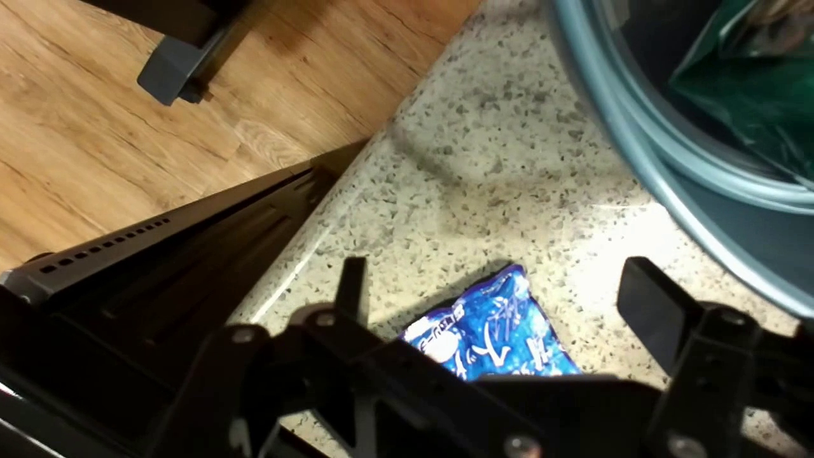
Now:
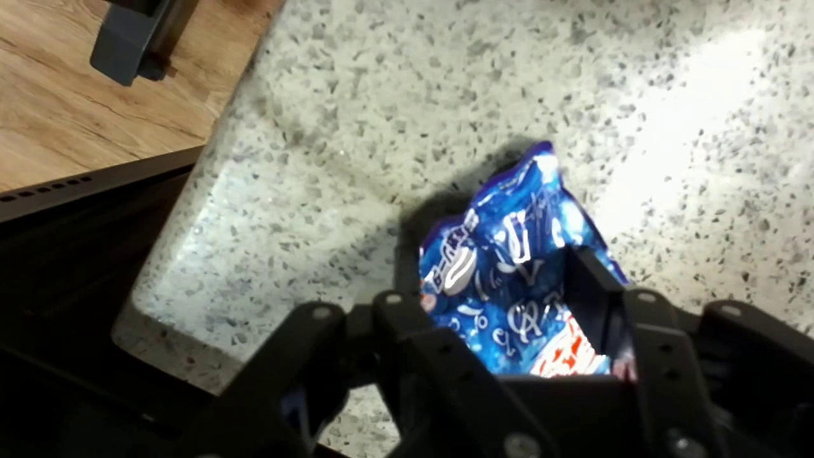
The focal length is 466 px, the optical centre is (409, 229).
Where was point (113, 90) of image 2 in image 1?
[152, 105]
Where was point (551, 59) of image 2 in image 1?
[544, 215]
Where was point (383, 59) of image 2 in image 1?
[430, 201]
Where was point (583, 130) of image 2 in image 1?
[560, 264]
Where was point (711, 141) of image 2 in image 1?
hidden
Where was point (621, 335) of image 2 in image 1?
on the gripper
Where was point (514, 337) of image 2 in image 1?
hidden
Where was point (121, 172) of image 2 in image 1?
[187, 213]
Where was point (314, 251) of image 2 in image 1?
hidden
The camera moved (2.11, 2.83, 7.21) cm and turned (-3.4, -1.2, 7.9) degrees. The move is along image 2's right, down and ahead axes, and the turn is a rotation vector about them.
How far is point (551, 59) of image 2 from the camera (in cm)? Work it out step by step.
In image 1: (544, 215)
Lens distortion: small
Corrected for the turn = (544, 215) rotated by (3.4, 1.2, -7.9) degrees = (550, 168)
Parallax in y = 168 − 59 = 109 px
Pixels from centre = 168 − 229 = -61 px
Depth = (focal length × move down − pixels from centre × move ahead) ÷ parallax = (466 × 2.83 − (-61) × 7.21) ÷ 109 = (1318.78 − (-439.81)) ÷ 109 = 1758.59 ÷ 109 = 16.1 cm
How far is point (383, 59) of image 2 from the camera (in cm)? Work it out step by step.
In image 1: (430, 201)
Lens distortion: small
Corrected for the turn = (430, 201) rotated by (3.4, 1.2, -7.9) degrees = (434, 170)
Parallax in y = 170 − 59 = 111 px
Pixels from centre = 170 − 229 = -59 px
Depth = (focal length × move down − pixels from centre × move ahead) ÷ parallax = (466 × 2.83 − (-59) × 7.21) ÷ 111 = (1318.78 − (-425.39)) ÷ 111 = 1744.17 ÷ 111 = 15.7 cm
